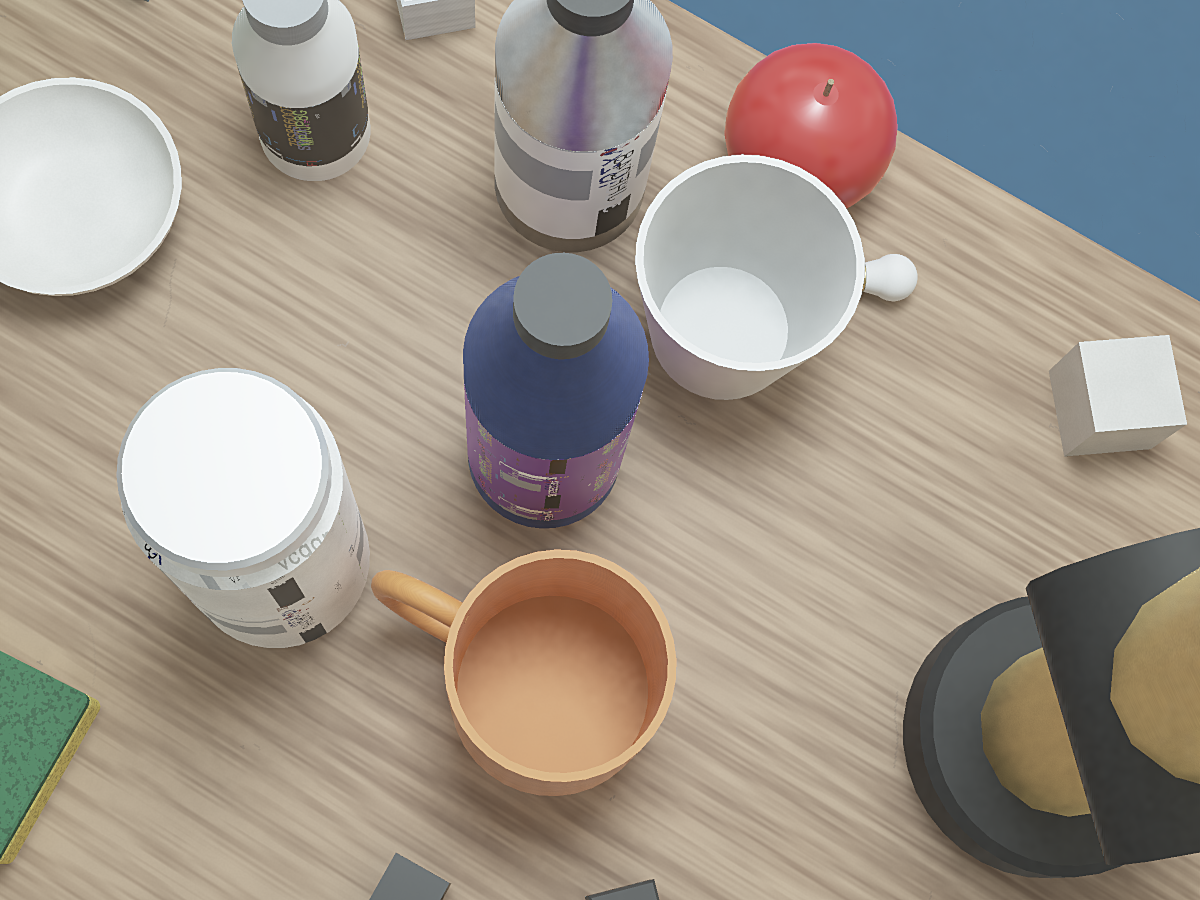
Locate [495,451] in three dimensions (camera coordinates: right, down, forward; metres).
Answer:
(-0.037, 0.001, 0.581)

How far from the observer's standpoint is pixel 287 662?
64.8 centimetres

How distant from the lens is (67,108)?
0.686m

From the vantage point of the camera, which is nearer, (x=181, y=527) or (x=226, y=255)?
(x=181, y=527)

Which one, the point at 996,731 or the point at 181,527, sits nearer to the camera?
the point at 181,527

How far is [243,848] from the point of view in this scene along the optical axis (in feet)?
2.064

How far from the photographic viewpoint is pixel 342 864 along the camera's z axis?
630 mm

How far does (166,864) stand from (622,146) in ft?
1.045

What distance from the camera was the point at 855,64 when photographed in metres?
0.666

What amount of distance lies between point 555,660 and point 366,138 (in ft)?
0.768

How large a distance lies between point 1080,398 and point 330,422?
0.994 ft

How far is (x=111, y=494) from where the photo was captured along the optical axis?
0.661m

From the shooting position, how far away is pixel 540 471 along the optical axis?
581mm

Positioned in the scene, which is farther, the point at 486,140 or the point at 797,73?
the point at 486,140

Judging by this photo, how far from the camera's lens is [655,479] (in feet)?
2.222

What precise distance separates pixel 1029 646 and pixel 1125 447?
0.107 m

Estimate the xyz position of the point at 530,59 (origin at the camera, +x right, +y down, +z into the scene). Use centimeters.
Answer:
(-2.4, -13.7, 58.0)
